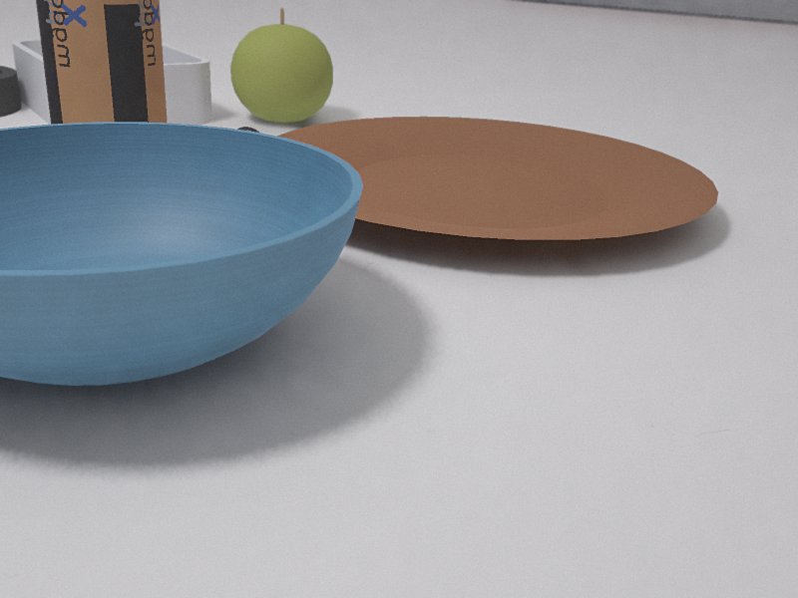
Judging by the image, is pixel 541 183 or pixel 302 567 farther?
pixel 541 183

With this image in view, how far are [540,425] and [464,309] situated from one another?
7.6 centimetres

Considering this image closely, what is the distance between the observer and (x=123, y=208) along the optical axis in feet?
1.019

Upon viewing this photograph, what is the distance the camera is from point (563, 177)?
451mm

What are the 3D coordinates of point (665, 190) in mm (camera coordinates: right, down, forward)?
(133, -54, 407)

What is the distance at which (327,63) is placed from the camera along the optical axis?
0.543 m

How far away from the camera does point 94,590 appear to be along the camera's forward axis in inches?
6.35

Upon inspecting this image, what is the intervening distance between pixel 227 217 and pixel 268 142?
0.032 metres

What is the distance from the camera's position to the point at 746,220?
408mm

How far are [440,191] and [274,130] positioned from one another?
0.174 meters

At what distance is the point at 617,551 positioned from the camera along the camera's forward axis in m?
0.179

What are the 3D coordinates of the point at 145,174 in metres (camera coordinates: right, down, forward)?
(-0.097, -0.048, 0.314)

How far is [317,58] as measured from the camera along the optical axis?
534 millimetres

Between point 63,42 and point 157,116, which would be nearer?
point 63,42

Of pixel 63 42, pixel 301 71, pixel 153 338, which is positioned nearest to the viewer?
pixel 153 338

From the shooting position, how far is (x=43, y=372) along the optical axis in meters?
0.200

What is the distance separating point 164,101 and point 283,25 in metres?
0.174
